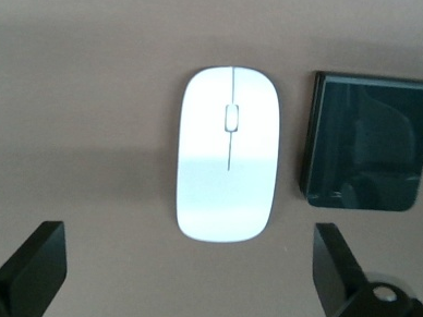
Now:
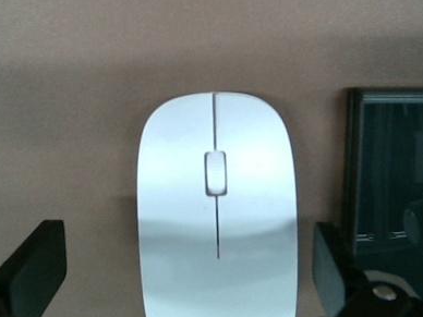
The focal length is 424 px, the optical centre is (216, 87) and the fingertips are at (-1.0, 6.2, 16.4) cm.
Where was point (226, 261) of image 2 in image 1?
[232, 173]
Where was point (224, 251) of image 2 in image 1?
[232, 166]
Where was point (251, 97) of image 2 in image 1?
[256, 72]
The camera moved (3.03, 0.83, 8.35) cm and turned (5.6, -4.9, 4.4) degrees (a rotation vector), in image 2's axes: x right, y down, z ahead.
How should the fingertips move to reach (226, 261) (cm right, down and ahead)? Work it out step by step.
Same point in image 1: (232, 173)
Lens distortion: small
Without the rotation = (232, 173) rotated by (-5.6, 4.9, -4.4) degrees = (278, 215)
Disparity in x = 278 − 226 = 52 px
Pixels from centre = 278 − 216 = 62 px
Depth = (focal length × move right − pixels from centre × move ahead) / disparity = (424 × 3.03 − 62 × 8.35) / 52 = (1284.72 − 517.7) / 52 = 767.02 / 52 = 14.8 cm
Right of the camera = (x − centre x) × depth / focal length = (226 − 216) × 14.8 / 424 = 0.3 cm
Down from the camera = (y − centre y) × depth / focal length = (261 − 87) × 14.8 / 424 = 6.1 cm
From the fingertips = (right, down, depth) − fingertips = (0.3, 6.1, 14.8) − (-1.0, 6.2, 16.4) = (1.3, -0.1, -1.6) cm
Between the fingers? yes
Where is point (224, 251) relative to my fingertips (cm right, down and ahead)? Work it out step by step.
Same point in image 1: (232, 166)
Lens distortion: small
Without the rotation = (232, 166) rotated by (-5.6, 4.9, -4.4) degrees = (277, 208)
Disparity in x = 277 − 224 = 53 px
Pixels from centre = 277 − 216 = 61 px
Depth = (focal length × move right − pixels from centre × move ahead) / disparity = (424 × 3.03 − 61 × 8.35) / 53 = (1284.72 − 509.35) / 53 = 775.37 / 53 = 14.6 cm
Right of the camera = (x − centre x) × depth / focal length = (224 − 216) × 14.6 / 424 = 0.3 cm
Down from the camera = (y − centre y) × depth / focal length = (251 − 87) × 14.6 / 424 = 5.6 cm
From the fingertips = (right, down, depth) − fingertips = (0.3, 5.6, 14.6) − (-1.0, 6.2, 16.4) = (1.3, -0.6, -1.8) cm
Between the fingers? yes
